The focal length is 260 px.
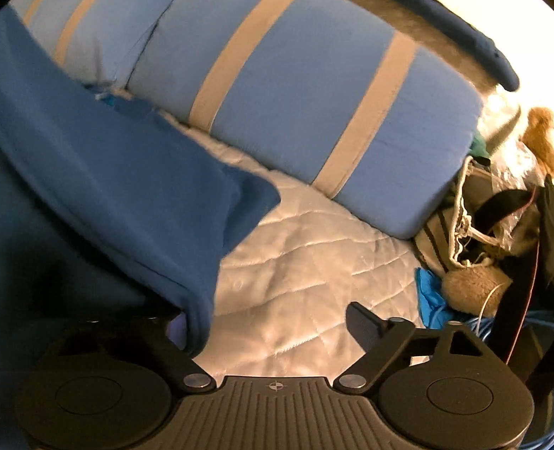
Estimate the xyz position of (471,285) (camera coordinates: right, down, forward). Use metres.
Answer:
(0.272, 0.080, 0.290)

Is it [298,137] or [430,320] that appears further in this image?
[298,137]

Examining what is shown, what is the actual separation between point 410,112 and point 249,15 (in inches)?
11.32

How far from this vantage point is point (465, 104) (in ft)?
1.076

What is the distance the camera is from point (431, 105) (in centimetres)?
33.2

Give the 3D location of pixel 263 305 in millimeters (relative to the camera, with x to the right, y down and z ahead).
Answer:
(-11, 65, 206)

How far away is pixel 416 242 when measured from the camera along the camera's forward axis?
0.401 m

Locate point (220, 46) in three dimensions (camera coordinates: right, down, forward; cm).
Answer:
(-8.6, -27.4, 33.1)

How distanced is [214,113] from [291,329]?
1.057ft

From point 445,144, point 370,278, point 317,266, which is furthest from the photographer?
point 445,144

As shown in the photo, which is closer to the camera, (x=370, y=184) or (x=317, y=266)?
(x=317, y=266)

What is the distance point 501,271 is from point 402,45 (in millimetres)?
387

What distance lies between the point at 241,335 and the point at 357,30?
1.408 ft

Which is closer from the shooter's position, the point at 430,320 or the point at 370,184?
the point at 430,320

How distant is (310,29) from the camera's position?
12.45 inches

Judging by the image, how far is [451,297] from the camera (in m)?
0.308

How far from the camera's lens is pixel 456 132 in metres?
0.340

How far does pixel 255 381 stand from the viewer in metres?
0.056

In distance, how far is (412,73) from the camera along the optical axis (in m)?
0.323

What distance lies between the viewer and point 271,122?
14.35 inches

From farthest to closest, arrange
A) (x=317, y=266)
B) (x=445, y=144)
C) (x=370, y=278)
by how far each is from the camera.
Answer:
1. (x=445, y=144)
2. (x=370, y=278)
3. (x=317, y=266)

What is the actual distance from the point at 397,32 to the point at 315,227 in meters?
0.360

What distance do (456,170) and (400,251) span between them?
17.0 cm
